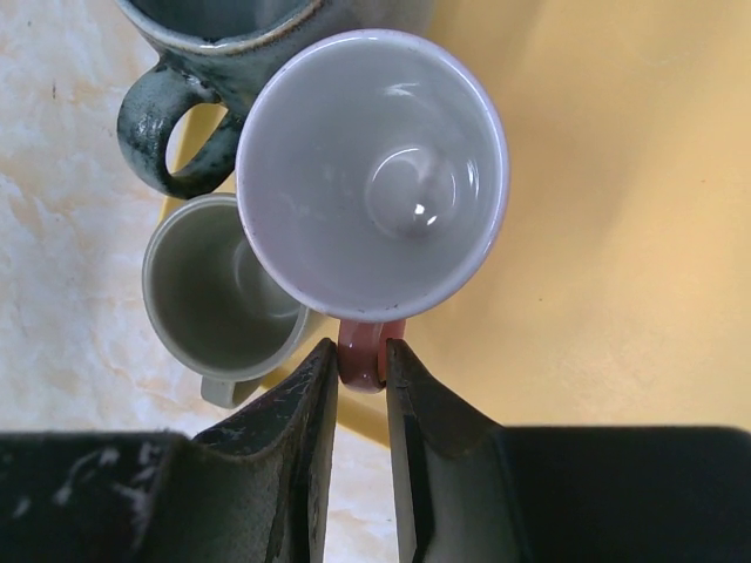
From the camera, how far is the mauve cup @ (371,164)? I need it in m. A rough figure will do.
0.13 metres
